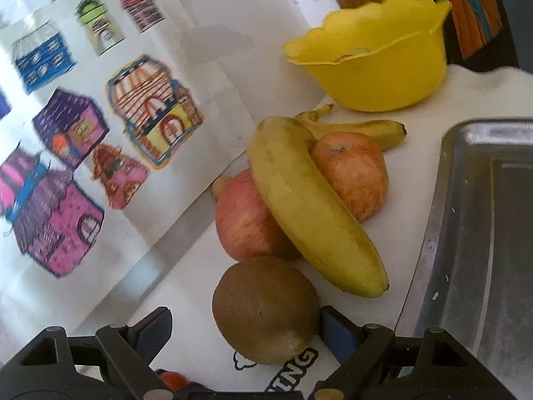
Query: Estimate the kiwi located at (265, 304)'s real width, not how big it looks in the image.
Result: Approx. 5.5 centimeters
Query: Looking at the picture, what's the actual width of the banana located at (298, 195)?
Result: Approx. 3.1 centimeters
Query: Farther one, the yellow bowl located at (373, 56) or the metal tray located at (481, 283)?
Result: The yellow bowl
